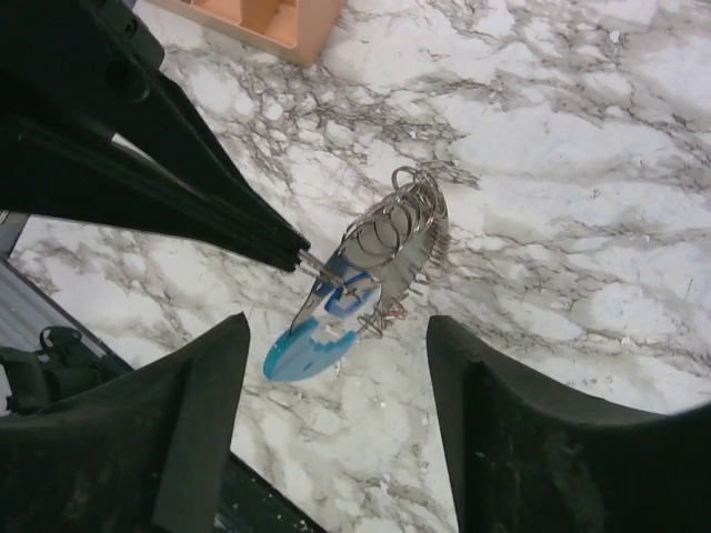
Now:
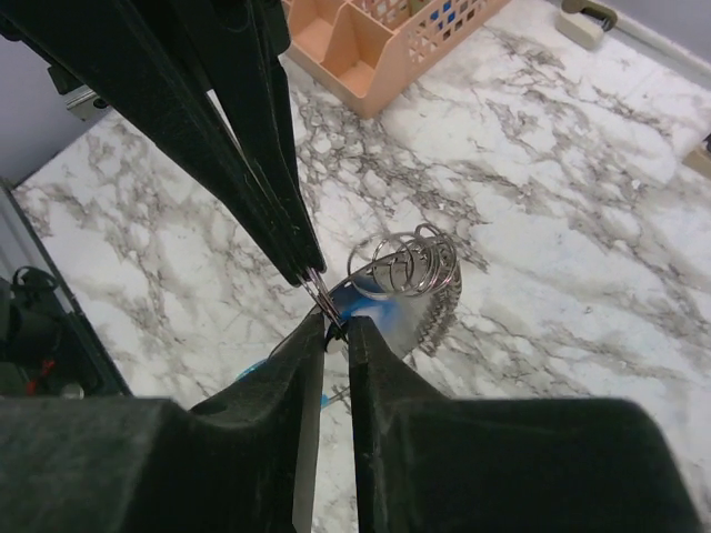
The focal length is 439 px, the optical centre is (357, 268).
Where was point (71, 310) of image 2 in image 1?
[103, 353]
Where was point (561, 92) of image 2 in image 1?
out of view
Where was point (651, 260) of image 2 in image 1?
[651, 117]
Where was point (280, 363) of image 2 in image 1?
on the gripper
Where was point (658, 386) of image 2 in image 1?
[689, 250]
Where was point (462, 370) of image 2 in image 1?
[483, 295]
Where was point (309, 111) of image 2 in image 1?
[249, 80]
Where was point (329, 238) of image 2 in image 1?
[311, 205]
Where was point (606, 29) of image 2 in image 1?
out of view
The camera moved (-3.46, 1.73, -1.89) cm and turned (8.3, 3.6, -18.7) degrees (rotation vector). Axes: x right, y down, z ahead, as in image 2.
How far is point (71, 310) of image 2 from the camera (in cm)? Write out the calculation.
In image 1: (103, 353)
Lens distortion: small
Corrected for the turn = (103, 353) rotated by (-8.3, -3.6, 18.7) degrees = (32, 327)
Parallax in x = 32 − 71 = -39 px
Pixels from centre = 32 − 357 = -325 px
Depth = (focal length × move right − pixels from centre × move ahead) / parallax = (439 × (-3.46) − (-325) × (-1.89)) / (-39) = (-1518.94 − 614.25) / (-39) = -2133.19 / (-39) = 54.7 cm
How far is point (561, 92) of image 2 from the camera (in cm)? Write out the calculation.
In image 1: out of view, so can't triangulate
Depth ≈ 51.5 cm
